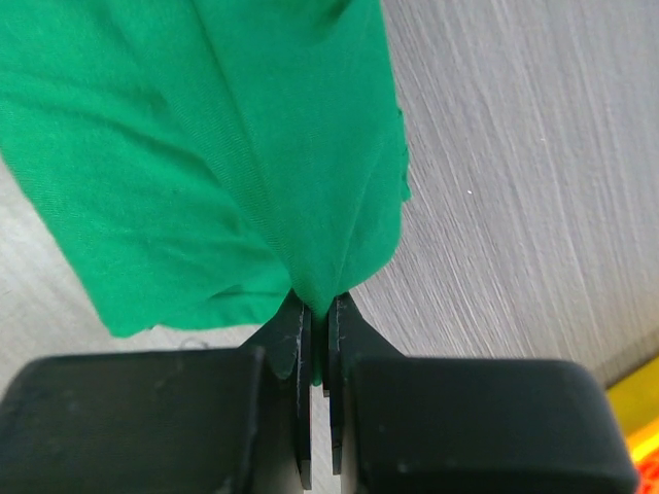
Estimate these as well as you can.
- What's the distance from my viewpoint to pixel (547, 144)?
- approximately 278 mm
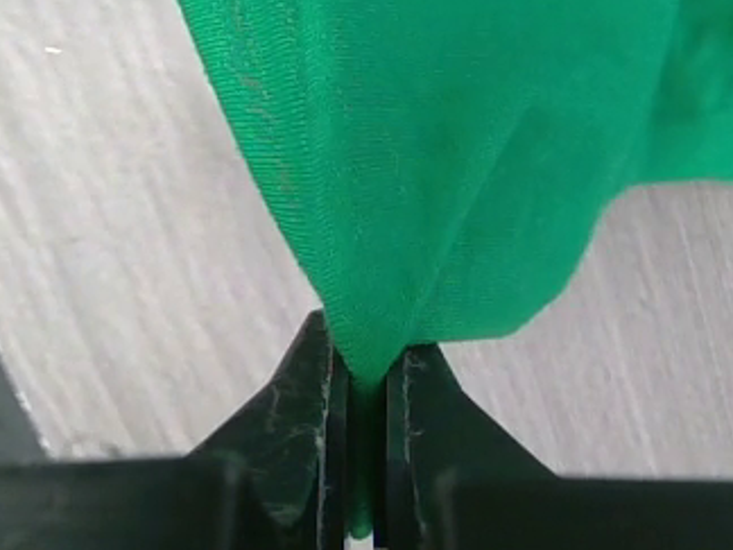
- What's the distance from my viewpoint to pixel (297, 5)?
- approximately 124 mm
